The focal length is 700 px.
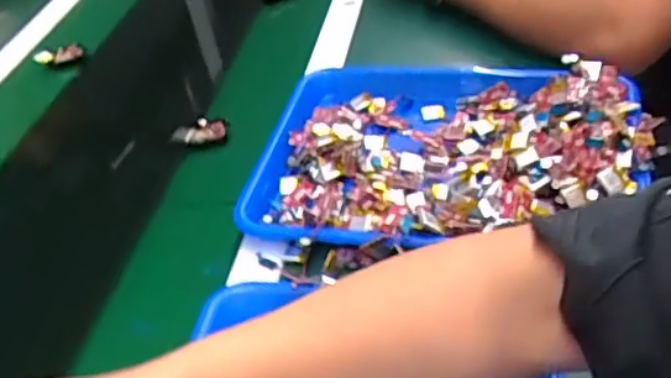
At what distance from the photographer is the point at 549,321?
354 mm

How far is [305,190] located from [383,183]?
0.067 m

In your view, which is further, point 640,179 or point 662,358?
point 640,179

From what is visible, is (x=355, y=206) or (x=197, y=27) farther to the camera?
(x=197, y=27)

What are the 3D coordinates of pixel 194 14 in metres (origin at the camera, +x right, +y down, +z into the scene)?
(-0.295, -0.367, 1.475)

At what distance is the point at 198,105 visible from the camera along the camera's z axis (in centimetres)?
166.4

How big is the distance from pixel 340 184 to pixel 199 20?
99.6 centimetres

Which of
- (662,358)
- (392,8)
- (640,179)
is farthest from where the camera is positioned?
(392,8)

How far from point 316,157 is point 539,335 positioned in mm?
321

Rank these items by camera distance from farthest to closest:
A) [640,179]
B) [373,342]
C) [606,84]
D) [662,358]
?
[606,84] → [640,179] → [373,342] → [662,358]

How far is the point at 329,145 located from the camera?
2.121 feet

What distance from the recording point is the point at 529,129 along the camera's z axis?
0.603m

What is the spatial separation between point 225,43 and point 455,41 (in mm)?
839

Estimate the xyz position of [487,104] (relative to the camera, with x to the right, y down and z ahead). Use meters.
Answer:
(0.147, -0.082, 0.671)

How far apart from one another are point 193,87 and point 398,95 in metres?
1.011

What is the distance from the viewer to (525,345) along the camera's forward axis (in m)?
0.361

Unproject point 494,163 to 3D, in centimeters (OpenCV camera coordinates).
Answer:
(13.7, -2.2, 60.1)

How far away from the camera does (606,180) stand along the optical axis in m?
0.531

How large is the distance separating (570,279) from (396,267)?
9.6 cm

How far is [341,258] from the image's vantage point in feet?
1.848

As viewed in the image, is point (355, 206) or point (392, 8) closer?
point (355, 206)

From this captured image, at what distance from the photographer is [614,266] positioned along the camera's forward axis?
0.990 feet

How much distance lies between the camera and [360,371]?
1.250ft
